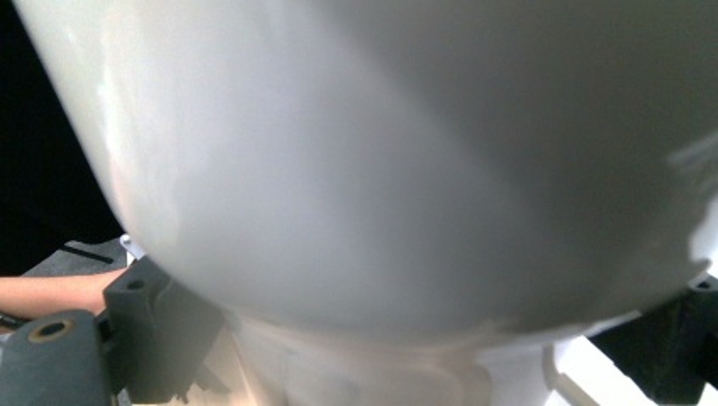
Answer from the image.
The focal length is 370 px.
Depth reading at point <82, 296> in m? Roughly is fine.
0.4 m.

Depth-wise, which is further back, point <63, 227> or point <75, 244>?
That's point <75, 244>.

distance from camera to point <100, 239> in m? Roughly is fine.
It's 1.4 m away.

